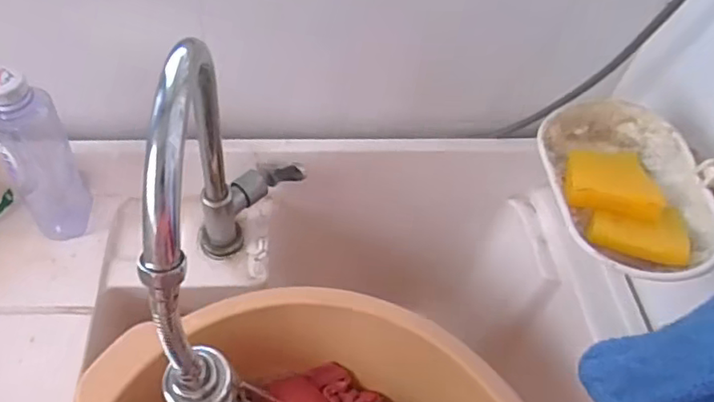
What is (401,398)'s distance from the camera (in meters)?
0.58

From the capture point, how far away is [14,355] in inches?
18.48

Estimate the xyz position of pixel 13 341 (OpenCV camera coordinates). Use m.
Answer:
(-0.295, 0.122, 0.477)

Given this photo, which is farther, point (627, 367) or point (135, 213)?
point (135, 213)

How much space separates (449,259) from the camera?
0.73 m

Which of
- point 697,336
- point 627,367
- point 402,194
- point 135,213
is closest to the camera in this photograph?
point 697,336

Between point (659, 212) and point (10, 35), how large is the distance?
2.128 feet

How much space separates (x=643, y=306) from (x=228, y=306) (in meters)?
0.36

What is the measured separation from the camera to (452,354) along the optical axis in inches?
20.53

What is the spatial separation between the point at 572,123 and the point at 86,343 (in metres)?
0.43

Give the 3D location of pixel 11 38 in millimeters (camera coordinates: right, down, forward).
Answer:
(-397, -186, 617)

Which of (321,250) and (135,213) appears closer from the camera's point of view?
(135,213)

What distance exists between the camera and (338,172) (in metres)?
0.62

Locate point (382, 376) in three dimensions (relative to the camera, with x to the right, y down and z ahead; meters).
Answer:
(0.020, 0.164, 0.583)

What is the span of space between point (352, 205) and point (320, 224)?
4.5 centimetres

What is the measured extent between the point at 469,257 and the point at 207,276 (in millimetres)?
316

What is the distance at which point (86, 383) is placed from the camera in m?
0.45

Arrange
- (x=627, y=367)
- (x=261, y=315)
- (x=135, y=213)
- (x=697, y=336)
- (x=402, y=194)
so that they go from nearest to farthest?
1. (x=697, y=336)
2. (x=627, y=367)
3. (x=261, y=315)
4. (x=135, y=213)
5. (x=402, y=194)

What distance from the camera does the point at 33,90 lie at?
1.415 feet

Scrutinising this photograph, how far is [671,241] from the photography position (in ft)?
1.36

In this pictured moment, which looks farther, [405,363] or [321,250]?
[321,250]

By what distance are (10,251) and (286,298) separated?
0.895 ft

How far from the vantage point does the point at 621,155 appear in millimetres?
463
